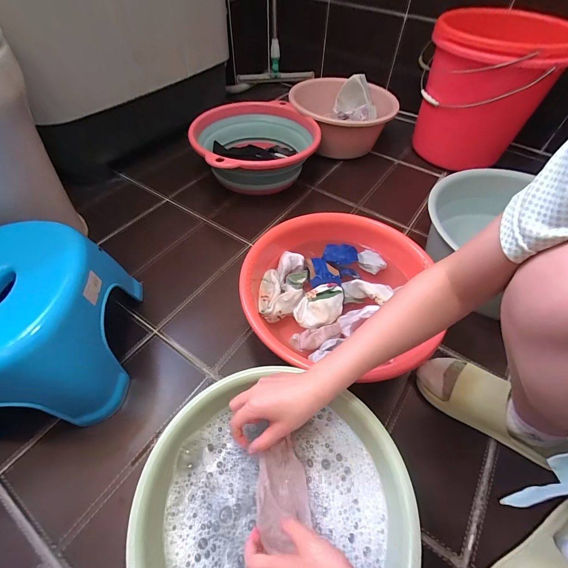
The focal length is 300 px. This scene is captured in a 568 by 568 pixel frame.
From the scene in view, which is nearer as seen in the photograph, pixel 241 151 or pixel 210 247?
pixel 210 247

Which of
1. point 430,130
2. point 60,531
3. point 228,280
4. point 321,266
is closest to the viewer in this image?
point 60,531

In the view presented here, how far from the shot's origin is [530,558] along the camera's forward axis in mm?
383

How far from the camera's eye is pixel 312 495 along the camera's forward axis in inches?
14.98

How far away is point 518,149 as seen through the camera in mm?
1053

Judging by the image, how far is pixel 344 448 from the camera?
410mm

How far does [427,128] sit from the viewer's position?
0.92 metres

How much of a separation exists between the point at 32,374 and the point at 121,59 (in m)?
1.08

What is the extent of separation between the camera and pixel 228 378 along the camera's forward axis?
1.370 ft

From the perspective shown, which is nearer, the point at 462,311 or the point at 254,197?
the point at 462,311

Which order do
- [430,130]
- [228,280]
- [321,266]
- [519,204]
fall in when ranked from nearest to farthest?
1. [519,204]
2. [321,266]
3. [228,280]
4. [430,130]

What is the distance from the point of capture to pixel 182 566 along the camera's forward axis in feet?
1.10

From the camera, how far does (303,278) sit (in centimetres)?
60.3

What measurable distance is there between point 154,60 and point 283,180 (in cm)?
66.4

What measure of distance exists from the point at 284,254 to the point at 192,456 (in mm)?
390

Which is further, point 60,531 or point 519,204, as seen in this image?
point 60,531

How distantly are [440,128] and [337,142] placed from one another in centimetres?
29.2

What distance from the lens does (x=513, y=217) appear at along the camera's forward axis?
0.26 m

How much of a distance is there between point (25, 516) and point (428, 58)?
1333 millimetres

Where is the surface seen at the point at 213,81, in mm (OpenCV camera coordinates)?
(-239, -689, 1026)

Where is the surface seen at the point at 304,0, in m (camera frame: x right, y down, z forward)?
(0.084, -1.138, 1.210)

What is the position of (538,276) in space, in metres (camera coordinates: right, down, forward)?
(0.199, -0.006, 0.236)

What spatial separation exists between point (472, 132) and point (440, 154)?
93 mm
